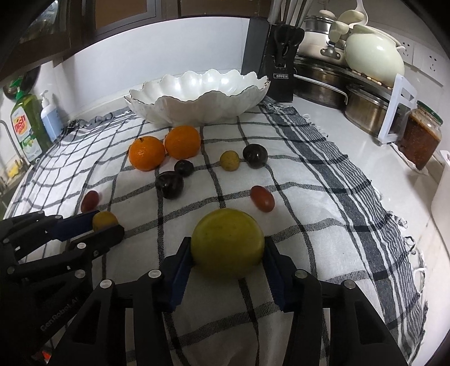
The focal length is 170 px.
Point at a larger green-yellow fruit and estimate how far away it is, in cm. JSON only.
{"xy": [227, 241], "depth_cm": 9.3}
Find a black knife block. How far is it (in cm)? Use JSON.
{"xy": [260, 52], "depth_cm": 29.1}
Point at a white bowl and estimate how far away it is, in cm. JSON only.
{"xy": [211, 97], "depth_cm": 20.0}
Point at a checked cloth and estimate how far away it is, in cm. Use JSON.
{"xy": [328, 220], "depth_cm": 14.3}
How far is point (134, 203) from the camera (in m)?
0.164
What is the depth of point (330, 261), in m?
0.116
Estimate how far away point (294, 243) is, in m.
0.131
